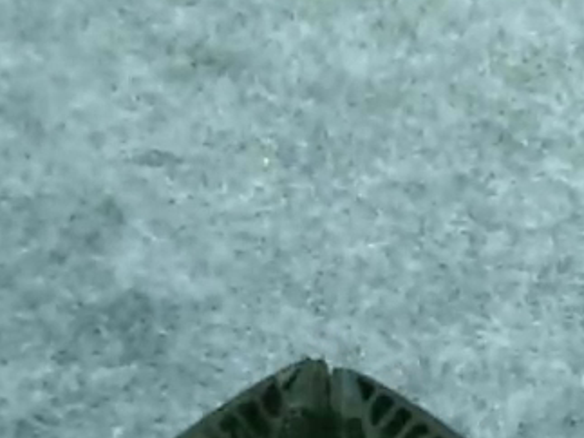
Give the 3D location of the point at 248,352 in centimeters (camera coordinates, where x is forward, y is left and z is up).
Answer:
(14.1, 0.7, -2.3)

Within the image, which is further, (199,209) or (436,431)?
(199,209)

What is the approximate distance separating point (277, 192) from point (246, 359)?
0.030 meters

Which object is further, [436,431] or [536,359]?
[536,359]

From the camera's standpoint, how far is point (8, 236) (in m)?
0.141

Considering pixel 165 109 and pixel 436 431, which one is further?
pixel 165 109

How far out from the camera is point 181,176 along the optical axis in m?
0.146

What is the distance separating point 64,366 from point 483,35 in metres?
0.098

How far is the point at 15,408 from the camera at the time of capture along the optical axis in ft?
0.446

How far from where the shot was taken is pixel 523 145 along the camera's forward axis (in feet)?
0.507

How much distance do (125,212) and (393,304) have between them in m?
0.049

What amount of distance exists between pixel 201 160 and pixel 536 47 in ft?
0.229

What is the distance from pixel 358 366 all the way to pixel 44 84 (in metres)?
0.073

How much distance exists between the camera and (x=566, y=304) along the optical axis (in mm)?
149

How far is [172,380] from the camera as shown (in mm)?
139

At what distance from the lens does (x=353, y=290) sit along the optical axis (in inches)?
5.73

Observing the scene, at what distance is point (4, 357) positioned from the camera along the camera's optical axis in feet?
0.450

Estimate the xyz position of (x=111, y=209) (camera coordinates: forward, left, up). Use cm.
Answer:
(14.4, 3.1, 0.2)

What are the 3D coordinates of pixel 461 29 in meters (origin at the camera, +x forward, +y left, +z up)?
(0.158, -0.033, 0.037)

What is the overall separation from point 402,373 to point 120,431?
0.158ft

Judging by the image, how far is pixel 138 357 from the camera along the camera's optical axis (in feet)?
0.457
